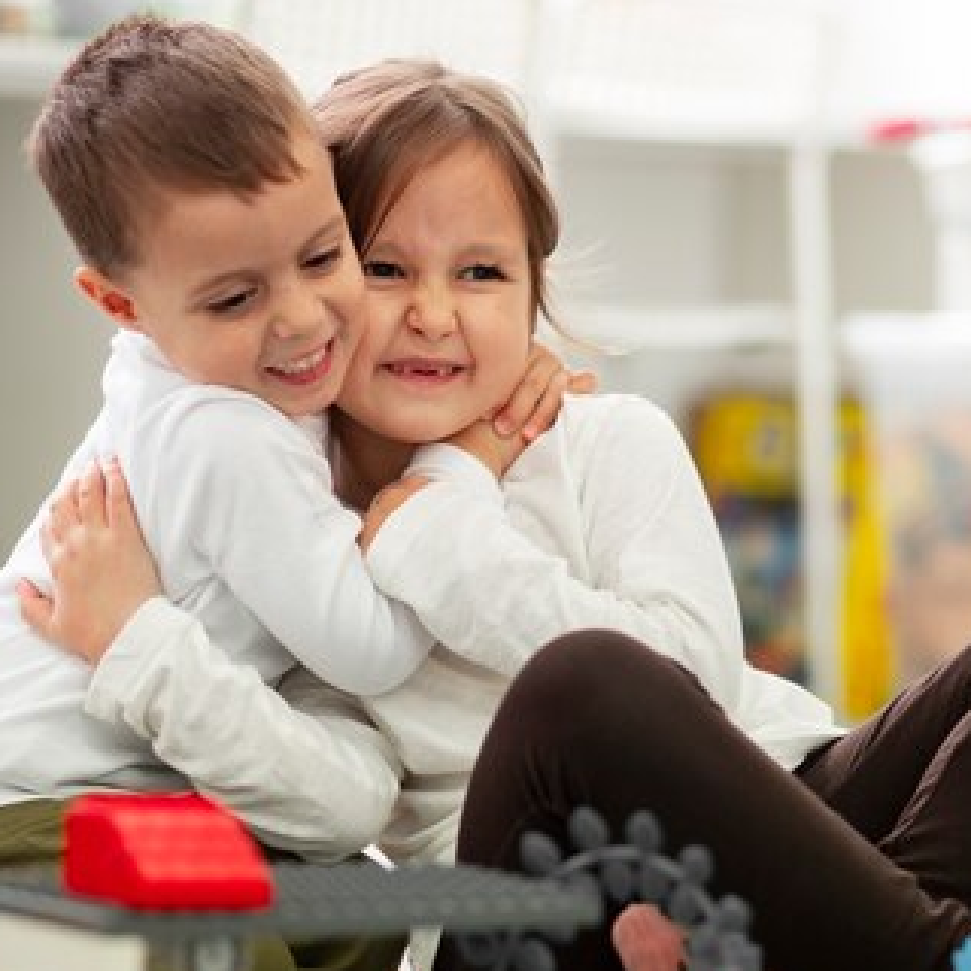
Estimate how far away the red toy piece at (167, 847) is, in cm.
151.9
